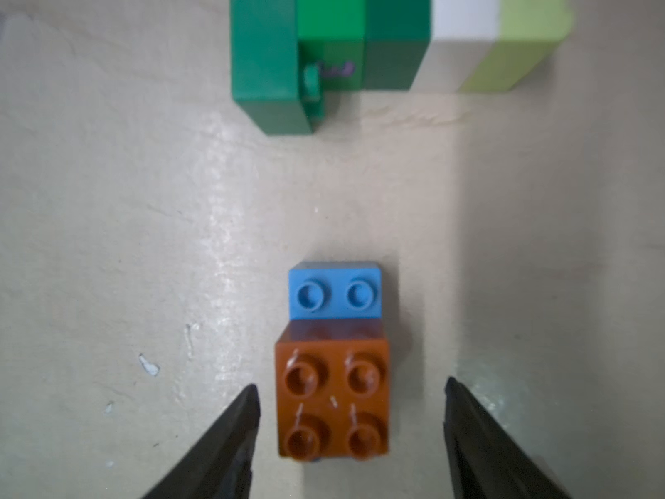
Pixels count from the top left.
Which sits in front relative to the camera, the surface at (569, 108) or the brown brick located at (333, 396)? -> Pretty sure it's the brown brick located at (333, 396).
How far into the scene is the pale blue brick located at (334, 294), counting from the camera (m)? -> Approximately 0.095 m.
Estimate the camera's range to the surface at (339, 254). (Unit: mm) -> I'd estimate 114 mm.
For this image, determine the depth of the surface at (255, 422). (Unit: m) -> Roughly 0.095 m from the viewpoint.
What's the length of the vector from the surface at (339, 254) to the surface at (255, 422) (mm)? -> ~62 mm
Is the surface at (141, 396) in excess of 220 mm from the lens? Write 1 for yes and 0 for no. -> 0
